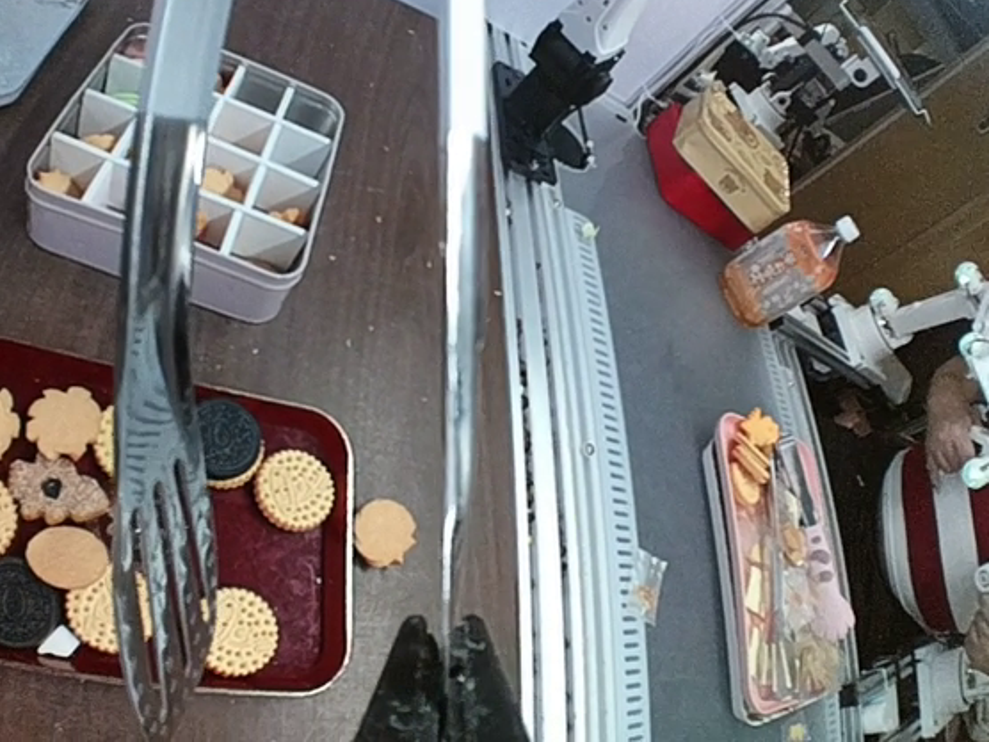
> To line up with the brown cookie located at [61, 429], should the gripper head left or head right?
left
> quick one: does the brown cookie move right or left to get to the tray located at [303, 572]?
right
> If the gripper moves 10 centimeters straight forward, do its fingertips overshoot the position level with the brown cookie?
nope
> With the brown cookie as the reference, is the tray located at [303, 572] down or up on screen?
down
